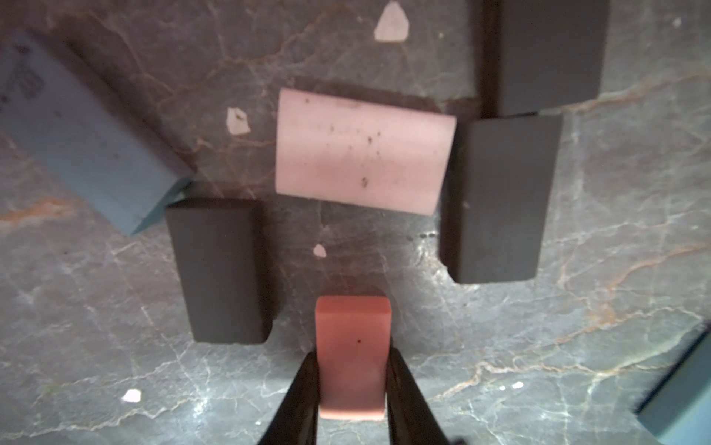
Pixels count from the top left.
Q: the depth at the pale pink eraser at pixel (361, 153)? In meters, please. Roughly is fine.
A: 0.06 m.
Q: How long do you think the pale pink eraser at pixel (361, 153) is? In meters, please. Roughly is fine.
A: 0.04 m.
